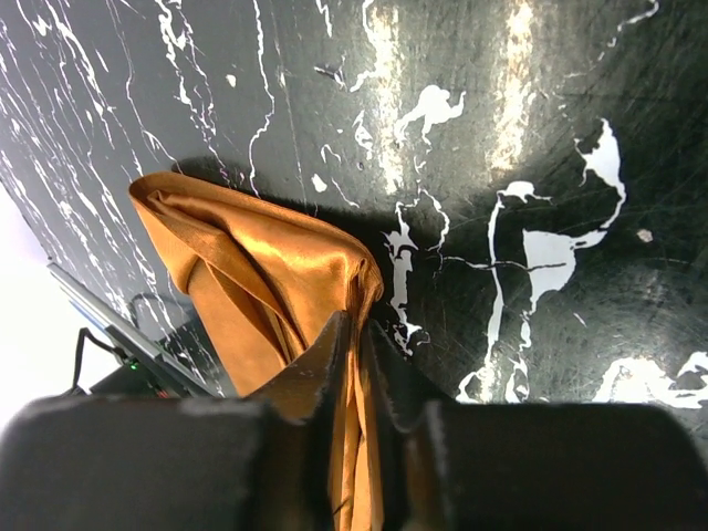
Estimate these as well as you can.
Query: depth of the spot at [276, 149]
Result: approximately 15.8 cm
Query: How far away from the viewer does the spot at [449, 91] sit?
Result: approximately 10.4 cm
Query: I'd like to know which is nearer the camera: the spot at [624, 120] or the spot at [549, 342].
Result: the spot at [624, 120]
